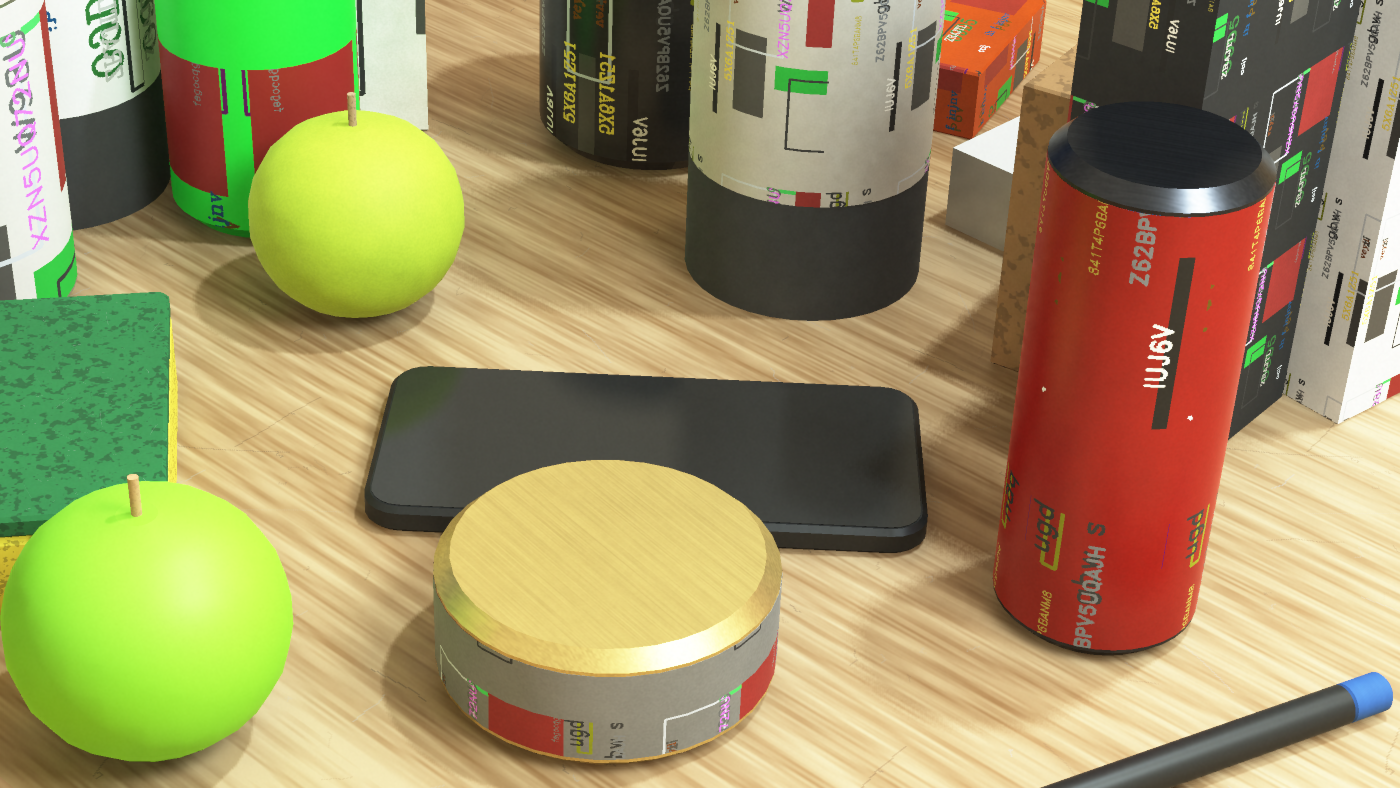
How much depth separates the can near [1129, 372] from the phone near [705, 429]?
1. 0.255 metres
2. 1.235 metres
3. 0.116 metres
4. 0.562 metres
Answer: 3
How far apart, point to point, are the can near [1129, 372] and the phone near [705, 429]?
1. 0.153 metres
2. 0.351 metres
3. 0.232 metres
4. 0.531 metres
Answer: 1
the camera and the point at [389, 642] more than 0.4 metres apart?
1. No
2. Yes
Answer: 2
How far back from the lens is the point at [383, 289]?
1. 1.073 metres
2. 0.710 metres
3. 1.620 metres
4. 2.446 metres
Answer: 2
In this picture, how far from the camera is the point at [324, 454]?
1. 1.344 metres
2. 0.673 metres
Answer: 2
